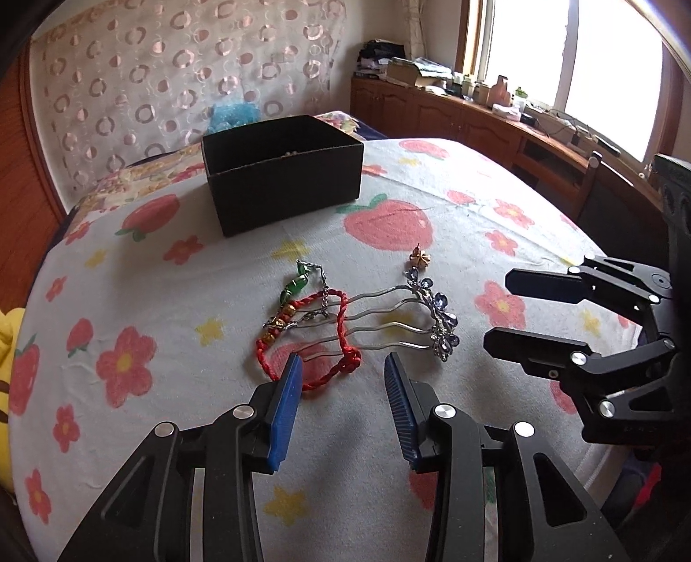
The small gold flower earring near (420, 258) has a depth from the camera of 18.7cm.
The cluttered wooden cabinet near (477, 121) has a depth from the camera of 110.6cm.
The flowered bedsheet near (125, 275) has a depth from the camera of 17.1cm.
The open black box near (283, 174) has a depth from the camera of 18.8cm.
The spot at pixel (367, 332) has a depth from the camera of 15.1cm.
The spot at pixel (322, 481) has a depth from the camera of 9.6cm.
